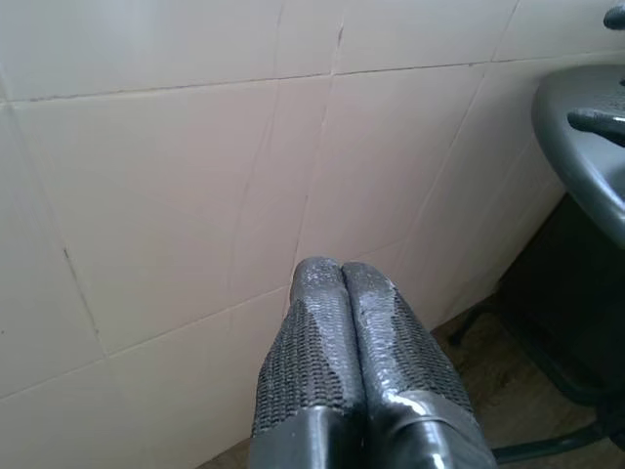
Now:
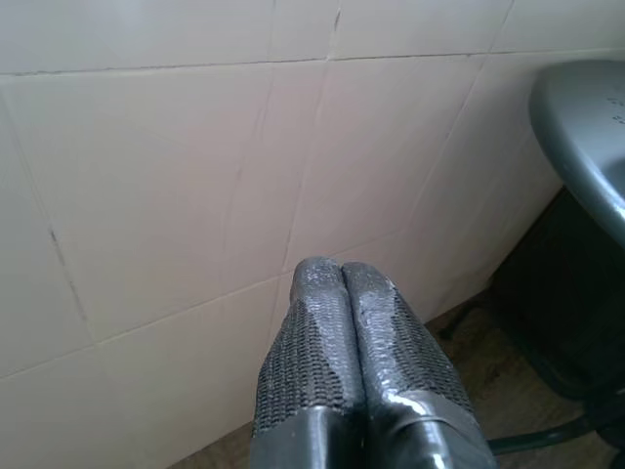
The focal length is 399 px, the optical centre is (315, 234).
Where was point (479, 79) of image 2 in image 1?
[482, 87]
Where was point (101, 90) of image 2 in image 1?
[112, 111]
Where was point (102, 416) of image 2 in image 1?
[114, 428]
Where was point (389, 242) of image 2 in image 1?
[395, 250]
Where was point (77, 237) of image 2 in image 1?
[89, 254]
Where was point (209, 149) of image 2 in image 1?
[217, 165]
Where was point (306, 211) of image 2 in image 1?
[312, 222]
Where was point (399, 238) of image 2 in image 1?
[406, 246]
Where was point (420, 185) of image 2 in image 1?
[425, 192]
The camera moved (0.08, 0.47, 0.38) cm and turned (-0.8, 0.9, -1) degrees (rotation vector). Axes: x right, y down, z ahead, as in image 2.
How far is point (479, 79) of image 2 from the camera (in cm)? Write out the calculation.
In image 1: (482, 87)
Lens distortion: small
Corrected for the turn = (482, 87) rotated by (0.8, -0.9, 1) degrees = (478, 85)
Shift in y = 85 - 79 = 6 px, too small to triangulate
Depth by eye ~ 42.0 cm
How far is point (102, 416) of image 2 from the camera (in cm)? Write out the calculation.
In image 1: (114, 428)
Lens distortion: small
Corrected for the turn = (114, 428) rotated by (0.8, -0.9, 1) degrees = (104, 419)
Shift in y = 419 - 416 = 3 px, too small to triangulate
Depth by eye ~ 44.5 cm
